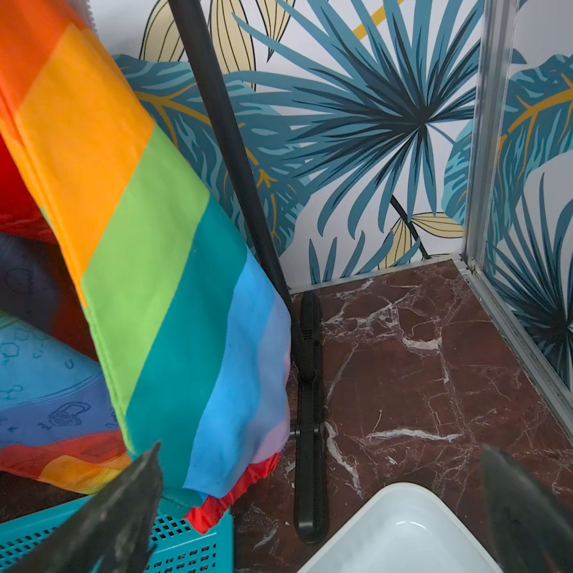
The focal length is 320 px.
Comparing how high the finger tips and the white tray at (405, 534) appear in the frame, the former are higher.
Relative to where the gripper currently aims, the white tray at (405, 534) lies 0.098 m right and 0.324 m down.
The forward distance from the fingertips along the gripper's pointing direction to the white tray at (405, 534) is 0.151 m.
